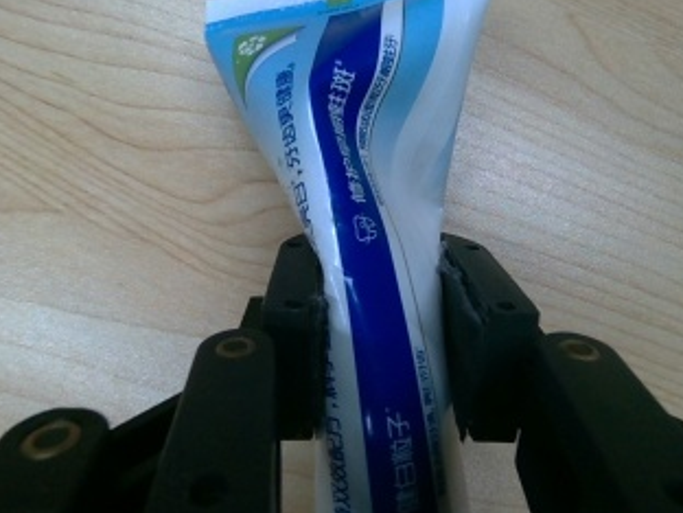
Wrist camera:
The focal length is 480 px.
From this vantage point, how far off is the tube near <375, 213>, in cm? Just the number.
=> 7.9
Depth of the spot at pixel <627, 229> from the viewer, in cm? Just the number.
=> 11.9
The tube near <375, 213> and the spot at pixel <482, 404>: distance, in cm? Just the number.
=> 3.6
Is the spot at pixel <633, 334> out past 5 centimetres from the camera?
=> yes
farther from camera: the spot at pixel <180, 167> or the spot at pixel <482, 404>?
=> spot at pixel <180, 167>
whether the spot at pixel <165, 325> is farther from the viewer than the spot at pixel <381, 174>
=> yes
